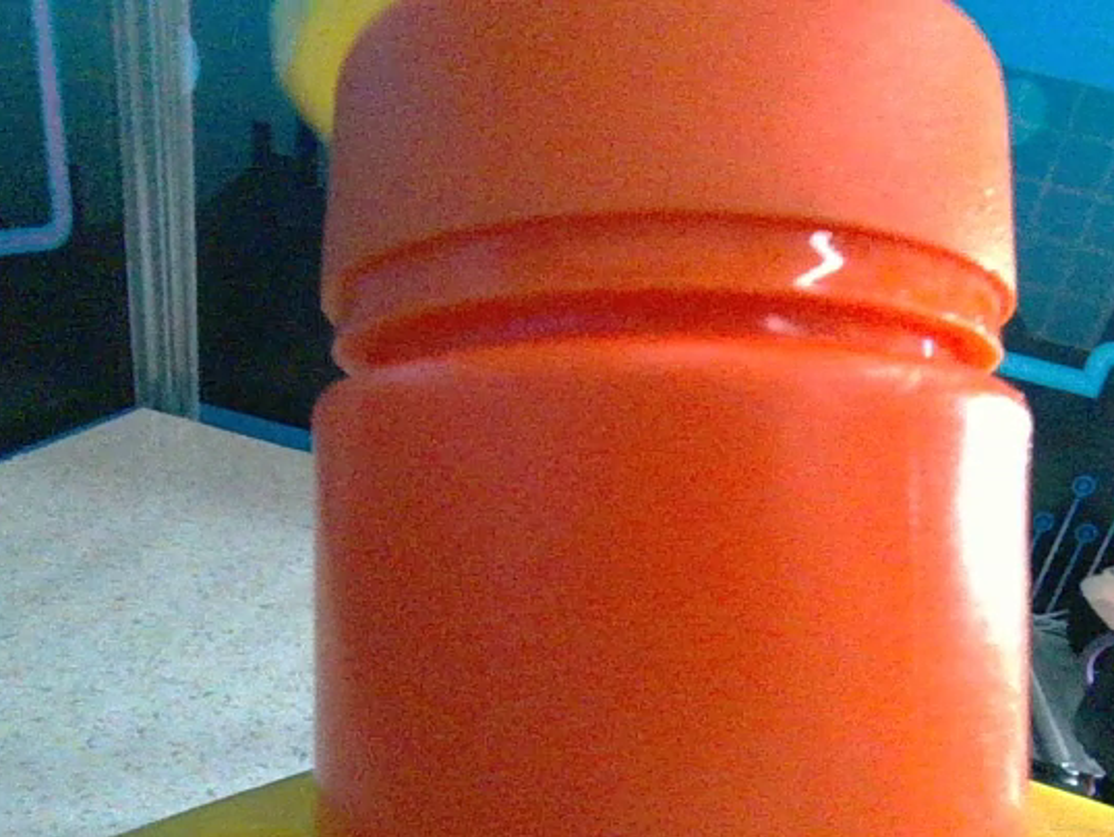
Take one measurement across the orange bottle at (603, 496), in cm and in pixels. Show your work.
Real size ≈ 4.7 cm
Endpoints: (319, 496), (1023, 498)
Apparent size = √((1023 − 319)² + (498 − 496)²) = 704 px
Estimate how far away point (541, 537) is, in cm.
4.5
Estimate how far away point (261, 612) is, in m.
0.498
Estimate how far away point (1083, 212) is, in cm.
58.1
